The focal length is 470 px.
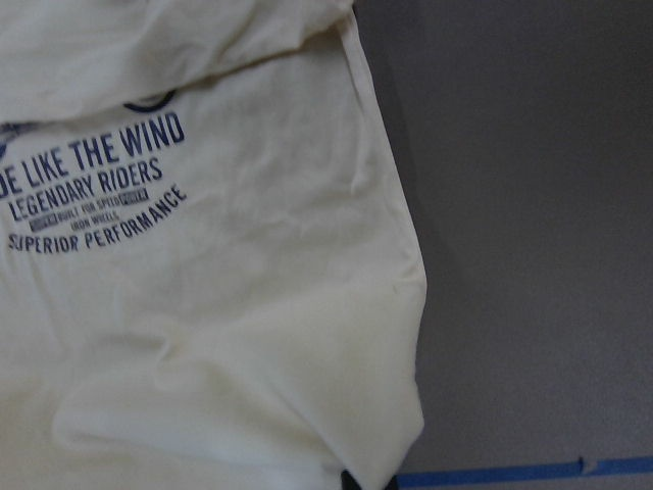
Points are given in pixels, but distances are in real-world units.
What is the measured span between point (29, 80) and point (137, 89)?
2.79 inches

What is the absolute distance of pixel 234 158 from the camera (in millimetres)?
264

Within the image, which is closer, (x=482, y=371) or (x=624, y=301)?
(x=624, y=301)

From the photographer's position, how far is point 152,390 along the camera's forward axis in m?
0.29

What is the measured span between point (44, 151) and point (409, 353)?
9.78 inches

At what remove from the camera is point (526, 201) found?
240mm

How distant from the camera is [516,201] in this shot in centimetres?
24.1

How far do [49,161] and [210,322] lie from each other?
14.0cm

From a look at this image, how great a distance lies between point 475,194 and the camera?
24.4 centimetres

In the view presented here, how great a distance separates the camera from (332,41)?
23.8 cm

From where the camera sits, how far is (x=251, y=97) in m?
0.25

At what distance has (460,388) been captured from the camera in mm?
274

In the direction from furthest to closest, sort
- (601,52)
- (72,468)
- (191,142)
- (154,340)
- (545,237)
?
(72,468), (154,340), (191,142), (545,237), (601,52)

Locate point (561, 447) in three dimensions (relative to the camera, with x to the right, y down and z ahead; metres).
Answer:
(0.134, 0.117, 0.270)

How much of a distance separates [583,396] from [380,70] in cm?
20.8

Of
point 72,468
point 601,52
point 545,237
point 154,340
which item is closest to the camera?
point 601,52

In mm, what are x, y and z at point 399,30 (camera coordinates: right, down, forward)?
(35, -105, 232)

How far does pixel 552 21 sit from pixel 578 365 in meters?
0.18

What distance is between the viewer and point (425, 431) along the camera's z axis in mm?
286

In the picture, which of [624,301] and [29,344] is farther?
[29,344]

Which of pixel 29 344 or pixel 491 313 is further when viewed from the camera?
pixel 29 344

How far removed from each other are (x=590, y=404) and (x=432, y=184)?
151mm

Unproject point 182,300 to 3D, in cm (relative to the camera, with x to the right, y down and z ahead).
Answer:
(-9.0, 3.5, 29.1)
